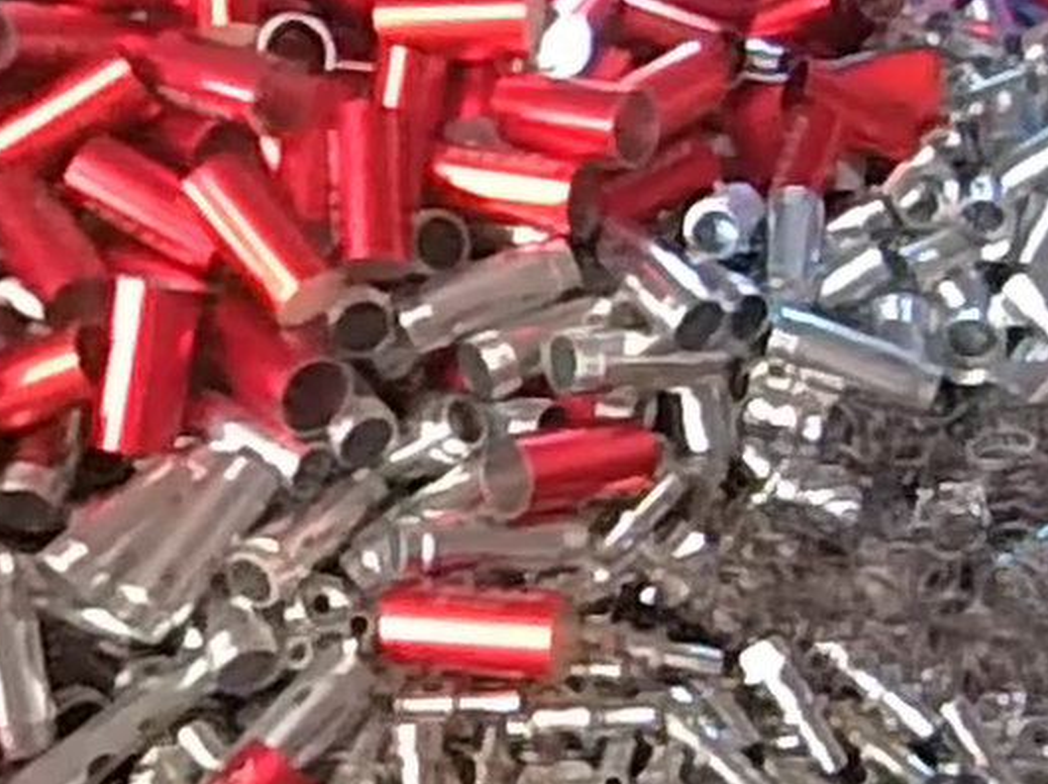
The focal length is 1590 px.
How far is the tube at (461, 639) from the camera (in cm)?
53.1
